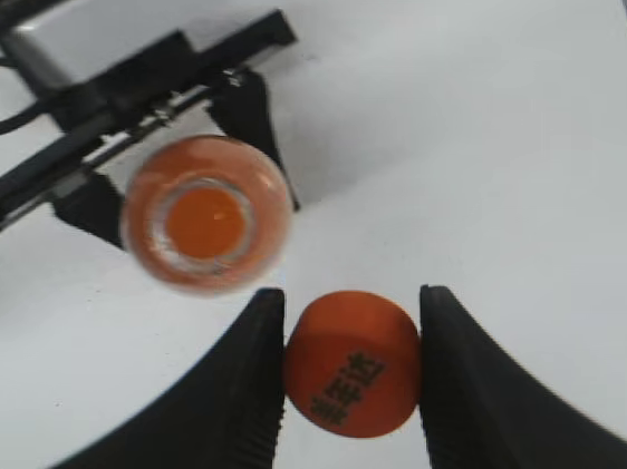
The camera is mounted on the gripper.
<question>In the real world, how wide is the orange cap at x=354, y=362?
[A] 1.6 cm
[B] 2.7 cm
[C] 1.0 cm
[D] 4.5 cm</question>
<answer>[B]</answer>
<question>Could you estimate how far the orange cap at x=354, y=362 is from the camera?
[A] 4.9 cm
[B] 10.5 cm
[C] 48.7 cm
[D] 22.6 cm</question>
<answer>[B]</answer>
